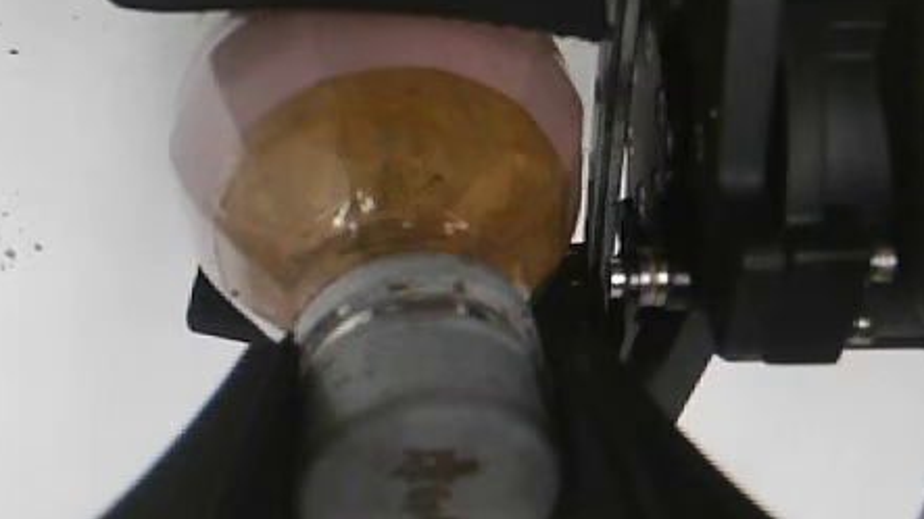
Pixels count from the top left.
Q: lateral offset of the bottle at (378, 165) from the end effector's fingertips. Left 0.006 m.
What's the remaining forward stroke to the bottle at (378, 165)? Roughly 0.021 m.
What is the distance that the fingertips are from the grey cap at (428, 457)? Roughly 0.019 m.
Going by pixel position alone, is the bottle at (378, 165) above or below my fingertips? Above.
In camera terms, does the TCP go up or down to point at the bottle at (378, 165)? Up.
